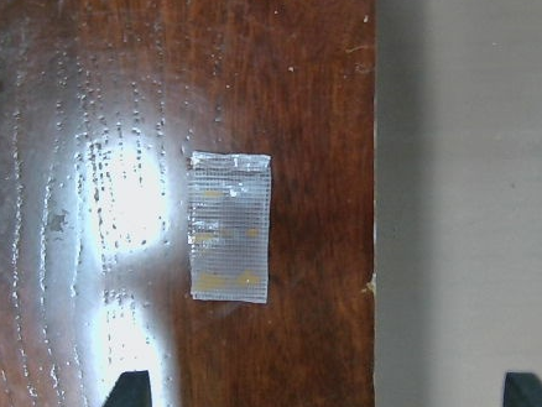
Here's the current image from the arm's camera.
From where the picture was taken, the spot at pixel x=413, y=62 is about 16 inches away.
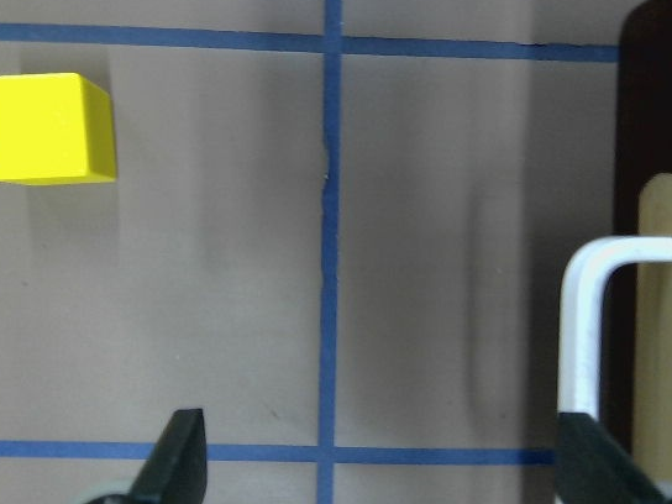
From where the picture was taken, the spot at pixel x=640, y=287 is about 10 inches away.
